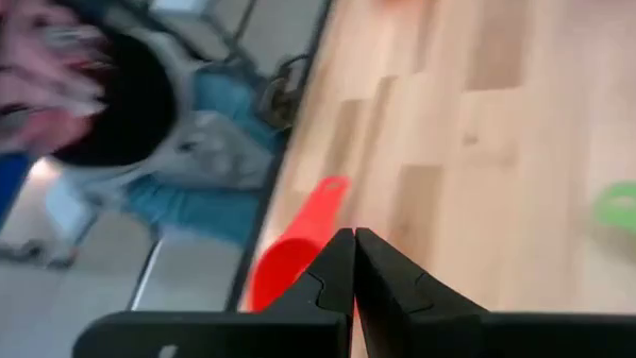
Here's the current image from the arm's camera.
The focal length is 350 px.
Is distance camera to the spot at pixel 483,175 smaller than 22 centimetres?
no
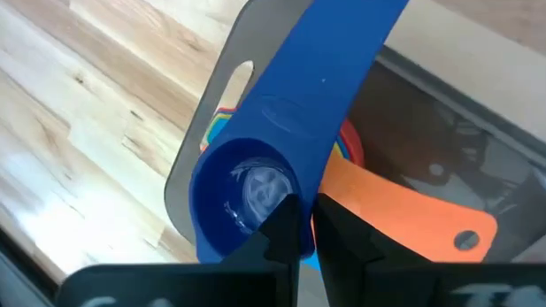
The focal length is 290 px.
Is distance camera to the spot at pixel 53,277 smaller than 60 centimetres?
yes
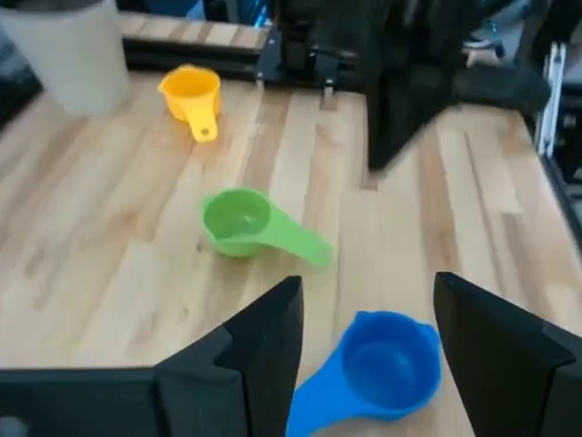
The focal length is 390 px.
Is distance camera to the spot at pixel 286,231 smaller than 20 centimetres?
no
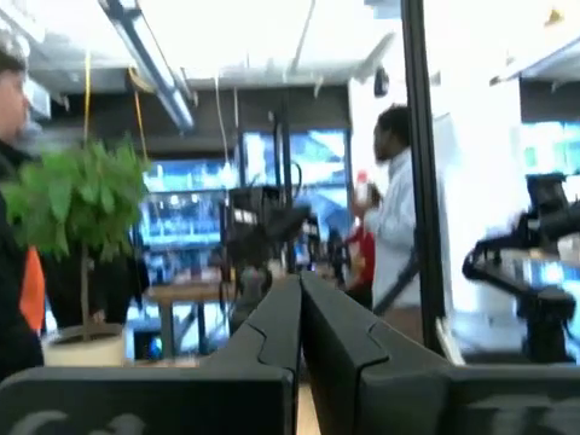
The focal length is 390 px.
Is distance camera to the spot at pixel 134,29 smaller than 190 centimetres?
no
